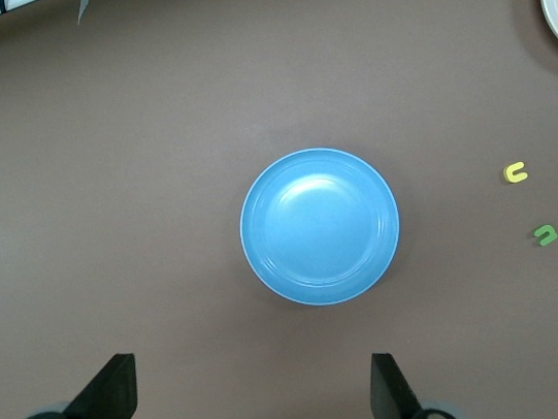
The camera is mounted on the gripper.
A string stretched from the spot at pixel (206,228) to the spot at pixel (79,242) would measure 0.176 metres.
The distance between the camera and the spot at pixel (255,298) comes out to 0.537 metres.
The spot at pixel (206,228) appears at a camera distance of 0.532 metres.
The distance from the spot at pixel (255,298) to the spot at pixel (76,173) is 0.292 metres.
From where the picture was taken, the spot at pixel (79,242) is about 0.540 metres away.
